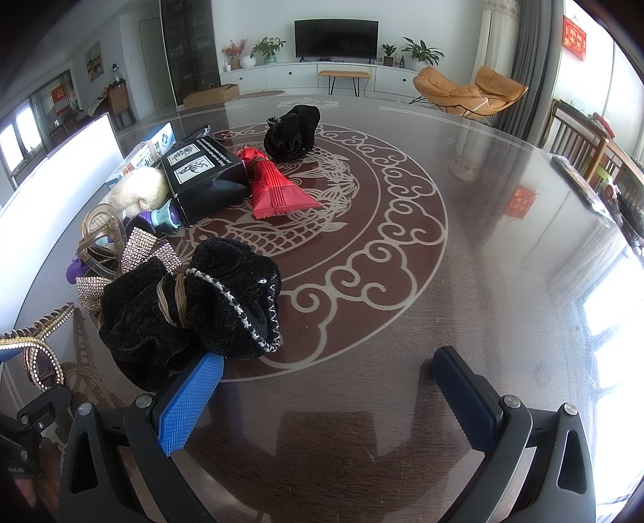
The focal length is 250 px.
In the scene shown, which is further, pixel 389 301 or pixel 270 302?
pixel 389 301

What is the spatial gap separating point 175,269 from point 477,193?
270 millimetres

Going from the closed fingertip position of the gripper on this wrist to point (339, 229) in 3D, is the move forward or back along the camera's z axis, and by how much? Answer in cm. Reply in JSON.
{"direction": "forward", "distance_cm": 3.8}

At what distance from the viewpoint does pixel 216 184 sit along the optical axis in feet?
0.53

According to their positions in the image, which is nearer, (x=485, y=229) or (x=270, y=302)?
(x=270, y=302)

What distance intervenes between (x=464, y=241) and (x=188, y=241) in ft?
0.67

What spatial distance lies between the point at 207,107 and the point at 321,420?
0.61 metres

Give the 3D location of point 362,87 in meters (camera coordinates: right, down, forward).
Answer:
(0.378, -1.972, 2.014)

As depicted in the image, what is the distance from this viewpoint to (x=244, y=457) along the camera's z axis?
8.6 cm

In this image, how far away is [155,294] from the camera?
87mm

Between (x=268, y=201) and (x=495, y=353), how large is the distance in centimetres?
16.5

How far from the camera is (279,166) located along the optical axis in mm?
220

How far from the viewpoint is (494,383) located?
10.3 cm

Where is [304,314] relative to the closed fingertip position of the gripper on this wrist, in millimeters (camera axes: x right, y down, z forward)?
(-13, -16, 0)

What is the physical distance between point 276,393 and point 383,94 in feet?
9.22

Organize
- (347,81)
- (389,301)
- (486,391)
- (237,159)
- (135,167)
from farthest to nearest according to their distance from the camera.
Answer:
(347,81), (135,167), (237,159), (389,301), (486,391)

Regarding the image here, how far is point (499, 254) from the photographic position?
0.512 ft

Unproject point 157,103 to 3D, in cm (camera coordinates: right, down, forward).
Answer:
(-288.6, -296.0, 271.4)

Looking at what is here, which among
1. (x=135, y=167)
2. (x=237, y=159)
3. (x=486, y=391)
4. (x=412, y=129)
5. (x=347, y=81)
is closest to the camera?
(x=486, y=391)

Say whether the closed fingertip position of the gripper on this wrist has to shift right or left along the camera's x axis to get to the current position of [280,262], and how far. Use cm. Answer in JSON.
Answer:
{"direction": "left", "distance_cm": 2.9}

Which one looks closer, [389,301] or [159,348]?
[159,348]

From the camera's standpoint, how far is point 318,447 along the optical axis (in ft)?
0.30

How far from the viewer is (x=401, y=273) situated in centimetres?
14.5

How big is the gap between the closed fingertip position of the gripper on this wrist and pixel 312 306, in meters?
0.02

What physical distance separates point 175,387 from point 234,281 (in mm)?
48

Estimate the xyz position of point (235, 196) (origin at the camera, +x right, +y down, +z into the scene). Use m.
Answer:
(-0.072, -0.063, 0.180)

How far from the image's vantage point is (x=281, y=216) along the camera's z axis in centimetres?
17.6
